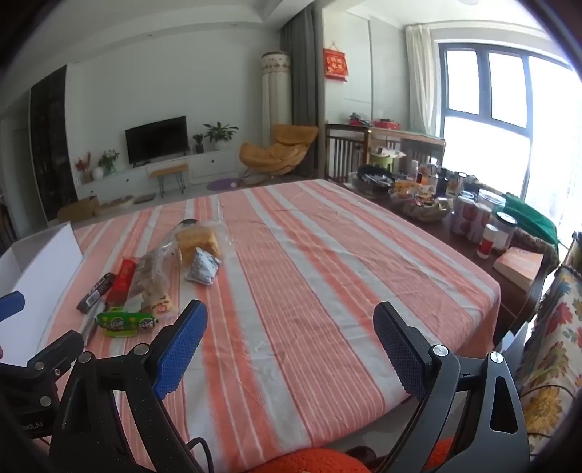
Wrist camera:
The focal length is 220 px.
> What distance is the spot at (374, 107) from the camera at? No need to be exact.
around 95 inches
> how much behind the spot at (422, 136) is the spot at (369, 113)
No need to be exact.
around 18 inches
> What depth would a depth sensor at the camera report for the spot at (112, 267)? No need to be exact.
around 14 inches
